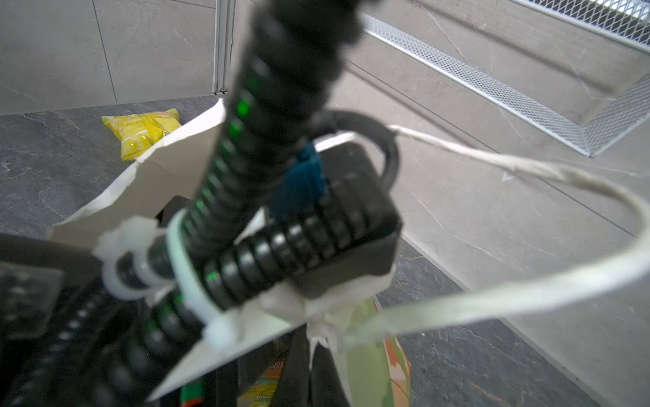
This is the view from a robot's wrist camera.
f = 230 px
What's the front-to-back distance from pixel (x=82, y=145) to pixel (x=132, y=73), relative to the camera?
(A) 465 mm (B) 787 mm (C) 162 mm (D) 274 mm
C
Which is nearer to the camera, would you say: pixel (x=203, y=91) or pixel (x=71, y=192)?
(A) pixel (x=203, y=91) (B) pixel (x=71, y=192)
B
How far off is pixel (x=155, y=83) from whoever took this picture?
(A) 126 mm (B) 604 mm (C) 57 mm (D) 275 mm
B
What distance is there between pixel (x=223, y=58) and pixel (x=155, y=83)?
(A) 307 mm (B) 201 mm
B
